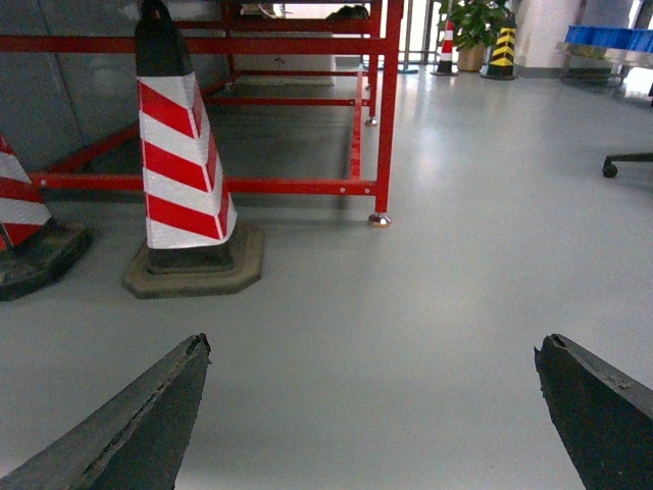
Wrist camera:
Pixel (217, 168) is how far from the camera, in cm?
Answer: 109.1 cm
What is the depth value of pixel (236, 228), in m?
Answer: 1.216 m
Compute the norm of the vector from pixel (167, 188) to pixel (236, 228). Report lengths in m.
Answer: 0.261 m
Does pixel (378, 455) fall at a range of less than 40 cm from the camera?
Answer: no
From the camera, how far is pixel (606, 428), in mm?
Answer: 77 mm
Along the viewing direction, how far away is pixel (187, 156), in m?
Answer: 0.974 m
